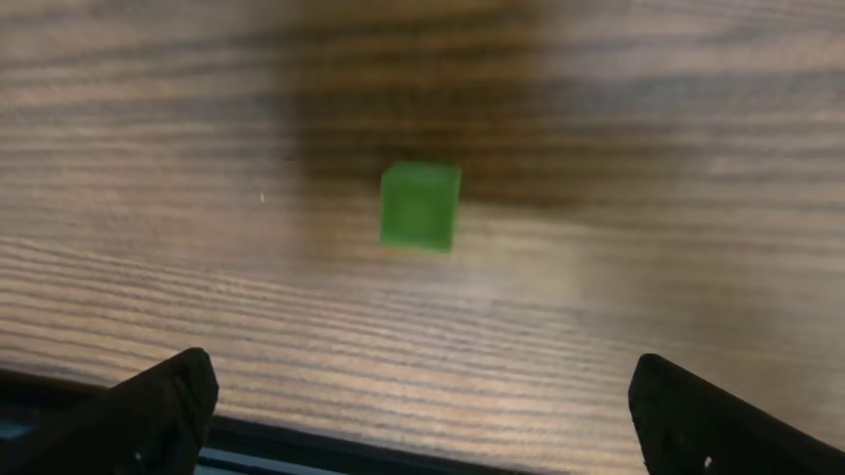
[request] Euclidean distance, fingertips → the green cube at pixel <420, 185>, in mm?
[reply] roughly 65 millimetres
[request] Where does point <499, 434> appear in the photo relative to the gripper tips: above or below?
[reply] below
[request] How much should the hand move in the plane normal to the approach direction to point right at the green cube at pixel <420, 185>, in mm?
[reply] left: 1 millimetre / up: 23 millimetres
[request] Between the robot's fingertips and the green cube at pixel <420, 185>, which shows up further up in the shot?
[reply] the green cube at pixel <420, 185>
